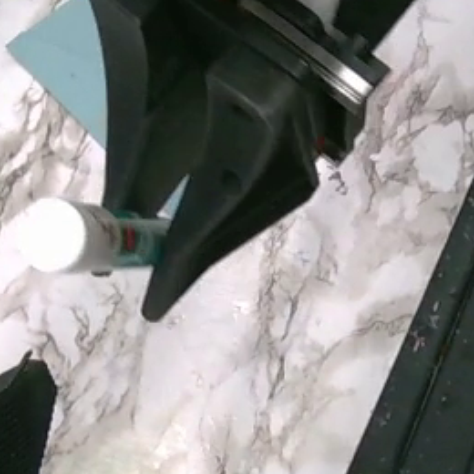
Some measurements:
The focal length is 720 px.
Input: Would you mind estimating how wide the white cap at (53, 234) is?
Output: 18 mm
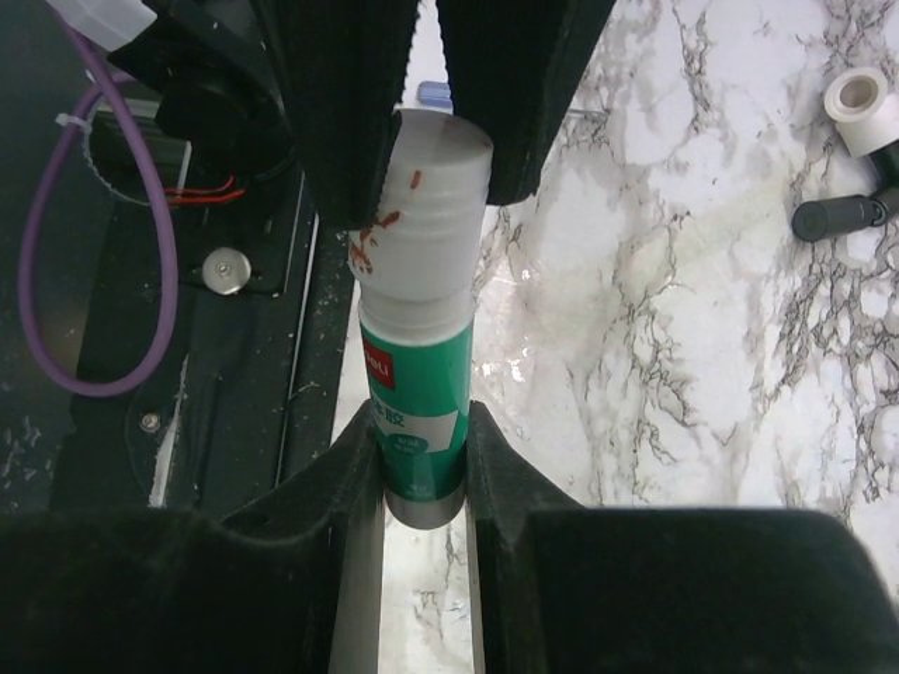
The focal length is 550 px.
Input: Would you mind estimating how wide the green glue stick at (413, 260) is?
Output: 19 mm
